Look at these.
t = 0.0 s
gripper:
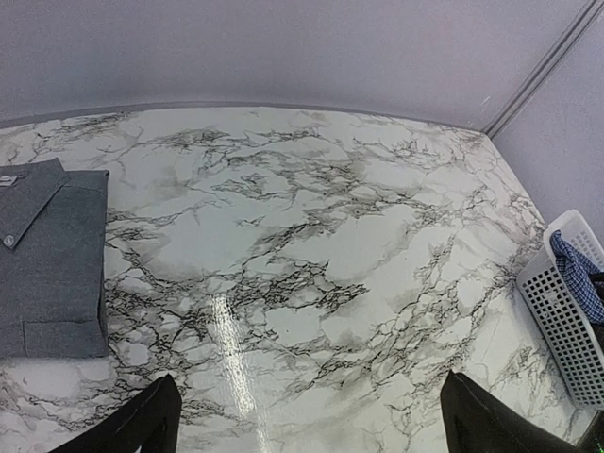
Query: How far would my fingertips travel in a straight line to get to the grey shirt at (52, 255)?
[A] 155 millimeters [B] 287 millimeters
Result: B
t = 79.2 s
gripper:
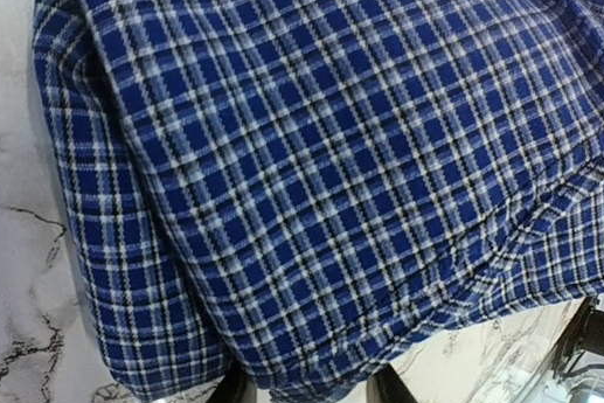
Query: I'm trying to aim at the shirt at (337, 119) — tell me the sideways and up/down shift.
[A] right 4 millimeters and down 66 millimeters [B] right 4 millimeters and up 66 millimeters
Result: B
